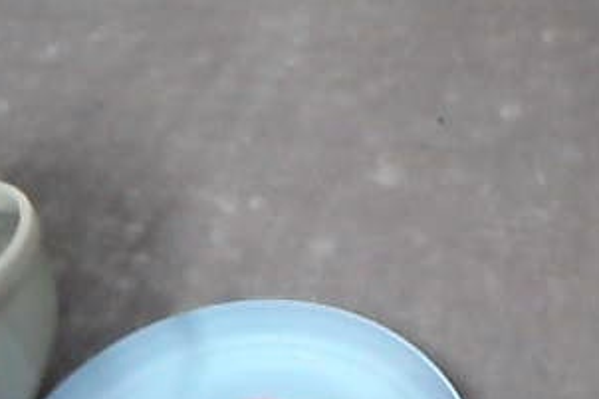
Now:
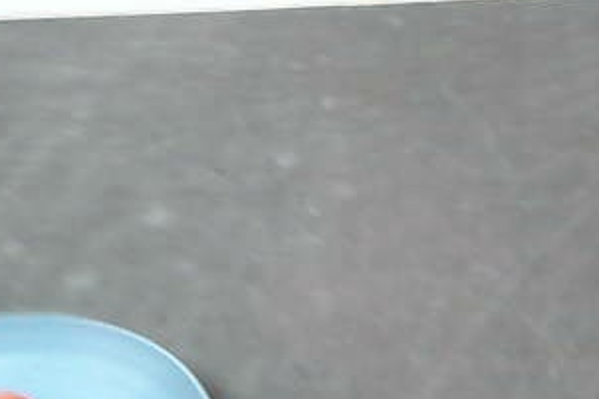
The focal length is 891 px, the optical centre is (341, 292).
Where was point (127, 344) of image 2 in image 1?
[386, 340]
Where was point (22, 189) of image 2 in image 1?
[255, 131]
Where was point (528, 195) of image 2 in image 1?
out of view
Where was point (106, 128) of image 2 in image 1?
[325, 58]
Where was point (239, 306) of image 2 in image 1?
[475, 289]
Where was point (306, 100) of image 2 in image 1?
[526, 32]
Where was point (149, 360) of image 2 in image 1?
[407, 359]
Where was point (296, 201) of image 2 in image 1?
[523, 165]
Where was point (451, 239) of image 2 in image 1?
out of view
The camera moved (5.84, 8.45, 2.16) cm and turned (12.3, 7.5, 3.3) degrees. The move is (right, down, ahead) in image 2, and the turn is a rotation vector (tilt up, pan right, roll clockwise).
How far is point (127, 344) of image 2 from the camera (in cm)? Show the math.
In image 1: (386, 340)
Lens distortion: small
Corrected for the turn = (386, 340) rotated by (-12.3, -7.5, -3.3) degrees = (277, 538)
Shift in y = 538 - 344 = 194 px
Pixels from centre = 538 - 292 = 246 px
Depth = (focal length · move down - pixels from centre · move ahead) / shift = (891 · 8.45 - 246 · 2.16) / 194 = (7528.95 - 531.36) / 194 = 6997.59 / 194 = 36.1 cm
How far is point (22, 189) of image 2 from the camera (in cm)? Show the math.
In image 1: (255, 131)
Lens distortion: small
Corrected for the turn = (255, 131) rotated by (-12.3, -7.5, -3.3) degrees = (133, 331)
Shift in y = 331 - 189 = 142 px
Pixels from centre = 331 - 292 = 39 px
Depth = (focal length · move down - pixels from centre · move ahead) / shift = (891 · 8.45 - 39 · 2.16) / 142 = (7528.95 - 84.24) / 142 = 7444.71 / 142 = 52.4 cm
